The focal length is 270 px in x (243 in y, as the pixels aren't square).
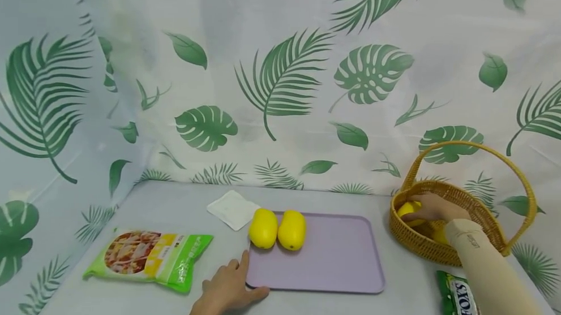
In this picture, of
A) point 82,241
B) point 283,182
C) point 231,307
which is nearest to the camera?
point 231,307

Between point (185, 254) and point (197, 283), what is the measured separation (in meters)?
0.07

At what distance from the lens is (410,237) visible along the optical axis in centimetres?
61.1

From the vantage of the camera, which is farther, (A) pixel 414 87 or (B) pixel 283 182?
(B) pixel 283 182

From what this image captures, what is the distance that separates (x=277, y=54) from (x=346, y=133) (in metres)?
0.25

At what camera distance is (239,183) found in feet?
2.69

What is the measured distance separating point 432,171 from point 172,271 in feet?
2.26

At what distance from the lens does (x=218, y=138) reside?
71.0 cm

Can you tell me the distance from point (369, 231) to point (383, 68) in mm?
429

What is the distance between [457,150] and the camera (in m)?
0.64

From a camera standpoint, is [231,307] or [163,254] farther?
[163,254]

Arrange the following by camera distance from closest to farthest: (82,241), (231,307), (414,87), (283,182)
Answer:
(231,307), (414,87), (82,241), (283,182)

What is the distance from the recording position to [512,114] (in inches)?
21.95

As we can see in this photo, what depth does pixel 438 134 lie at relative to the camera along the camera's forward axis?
613 millimetres

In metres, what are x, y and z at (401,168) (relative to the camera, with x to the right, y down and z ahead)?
(0.323, 0.032, 0.710)

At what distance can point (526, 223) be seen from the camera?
49.6cm

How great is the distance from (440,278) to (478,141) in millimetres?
353

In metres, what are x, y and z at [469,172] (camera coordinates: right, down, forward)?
(0.509, 0.045, 0.707)

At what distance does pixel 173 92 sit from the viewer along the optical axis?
0.60 meters

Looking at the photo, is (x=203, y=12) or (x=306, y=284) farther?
(x=306, y=284)

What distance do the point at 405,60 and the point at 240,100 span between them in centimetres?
35.2

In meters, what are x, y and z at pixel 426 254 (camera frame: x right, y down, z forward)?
(0.337, 0.247, 0.610)

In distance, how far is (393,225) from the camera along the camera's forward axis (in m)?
0.66
